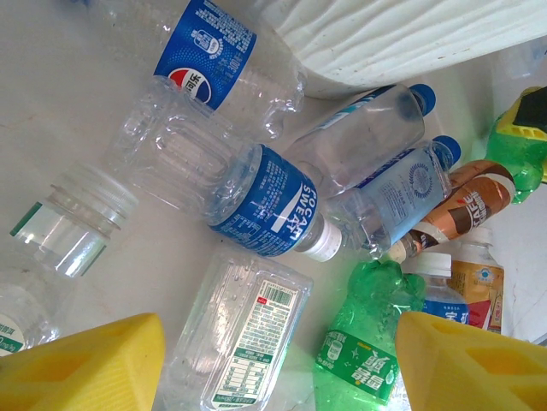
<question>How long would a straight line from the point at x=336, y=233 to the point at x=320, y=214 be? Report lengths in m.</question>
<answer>0.019 m</answer>
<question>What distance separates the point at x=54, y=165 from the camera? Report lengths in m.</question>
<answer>0.193 m</answer>
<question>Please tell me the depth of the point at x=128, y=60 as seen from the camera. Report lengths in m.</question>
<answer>0.213 m</answer>
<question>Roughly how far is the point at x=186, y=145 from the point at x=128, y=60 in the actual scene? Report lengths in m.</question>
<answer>0.087 m</answer>
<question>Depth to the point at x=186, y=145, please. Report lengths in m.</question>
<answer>0.174 m</answer>
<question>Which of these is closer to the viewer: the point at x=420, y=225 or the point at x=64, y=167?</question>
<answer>The point at x=64, y=167</answer>
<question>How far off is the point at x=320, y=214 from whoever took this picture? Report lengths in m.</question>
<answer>0.238 m</answer>
